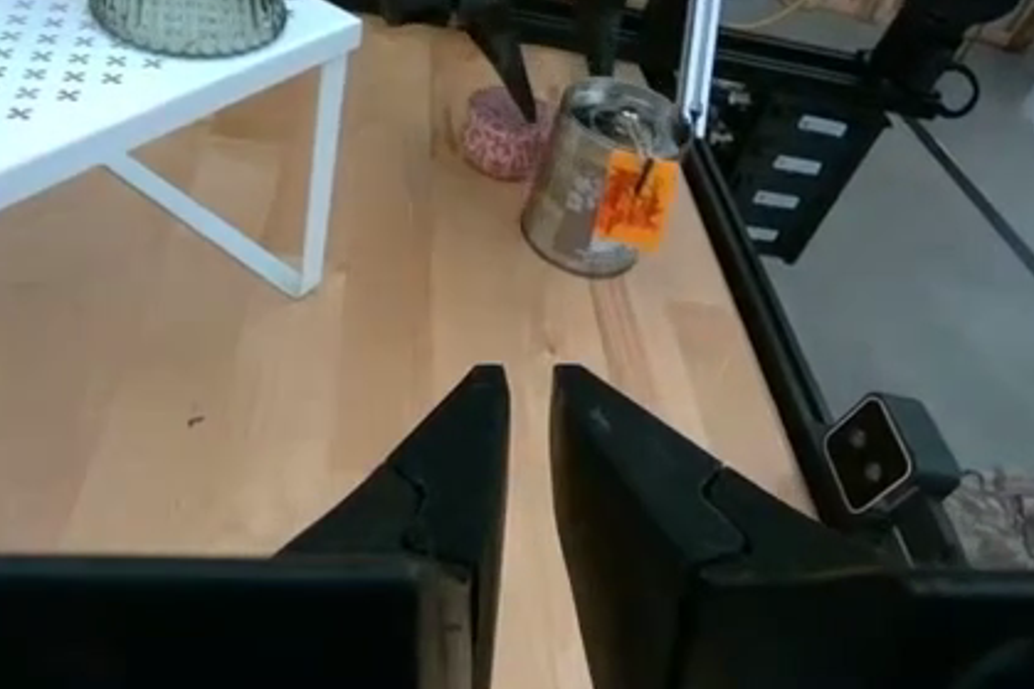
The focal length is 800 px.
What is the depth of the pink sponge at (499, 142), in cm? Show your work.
Physical size ≈ 4.9 cm
Endpoints: (489, 173), (514, 103)
Apparent size = √((514 - 489)² + (173 - 103)²) = 74 px
Distance from the camera = focal length · physical size / apparent size = 800 · 4.9 / 74 = 53.0 cm
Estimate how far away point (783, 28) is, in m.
3.185
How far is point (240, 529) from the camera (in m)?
0.315
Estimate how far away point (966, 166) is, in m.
2.609
